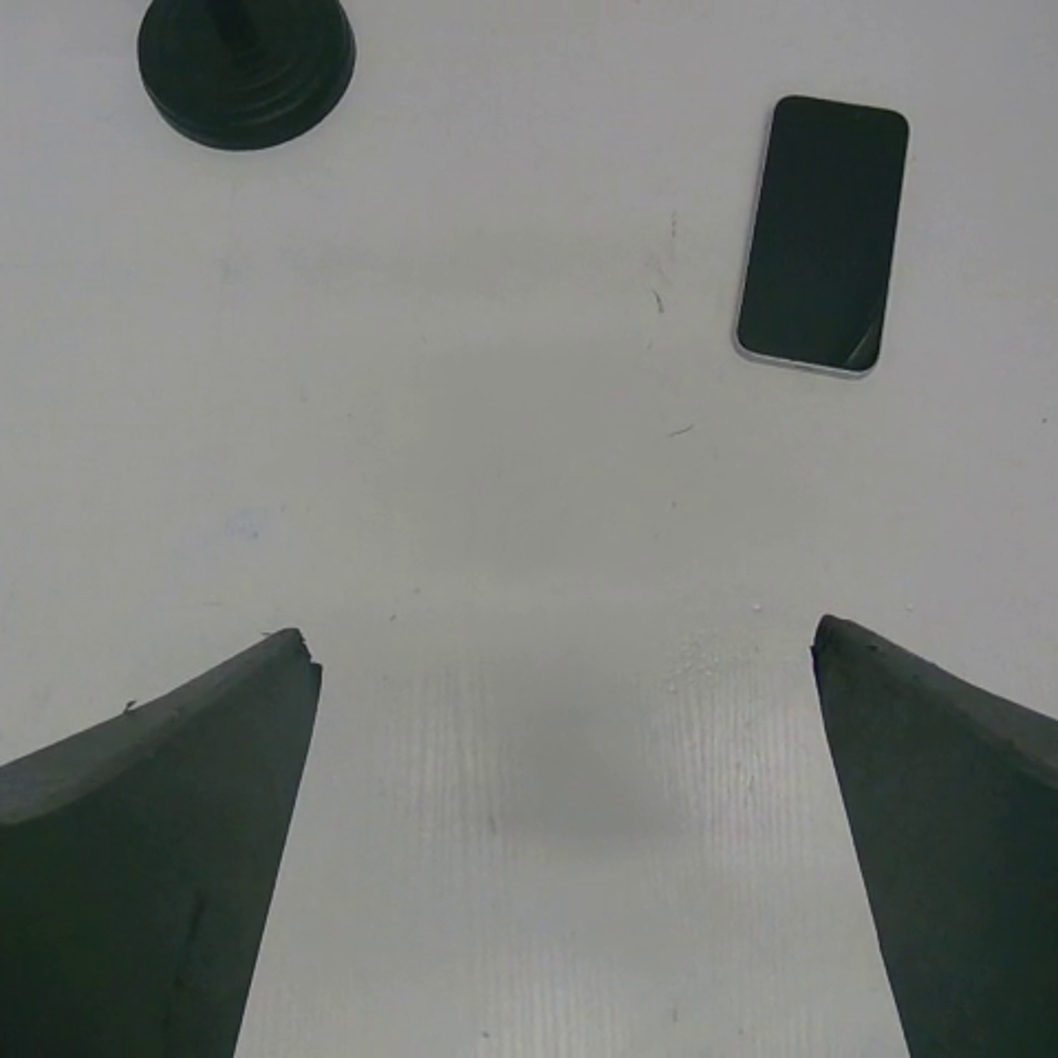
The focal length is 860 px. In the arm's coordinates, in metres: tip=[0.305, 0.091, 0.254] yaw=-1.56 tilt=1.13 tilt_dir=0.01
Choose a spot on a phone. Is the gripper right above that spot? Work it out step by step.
Phone: at (836, 159)
Going straight down, the gripper lands at: (576, 710)
Gap right in the image ≈ 0.134 m
Gap up in the image ≈ 0.272 m
Image right, in the arm's axes = (cos(yaw), sin(yaw)) = (cos(-1.56), sin(-1.56)) = (0.011, -1.000)
Image up, in the arm's axes = (-sin(yaw), cos(yaw)) = (1.000, 0.011)
Move = gap right × image right + gap up × image up = 0.134 × (0.011, -1.000) + 0.272 × (1.000, 0.011) = (0.273, -0.131) m
New position = tip + move = (0.305, 0.091) + (0.273, -0.131) = (0.578, -0.040) m
Length of the move = √(0.273² + (-0.131)²) = 0.303 m
Lined up (within 0.02 m)? 0.303 ≥ 0.02, so no
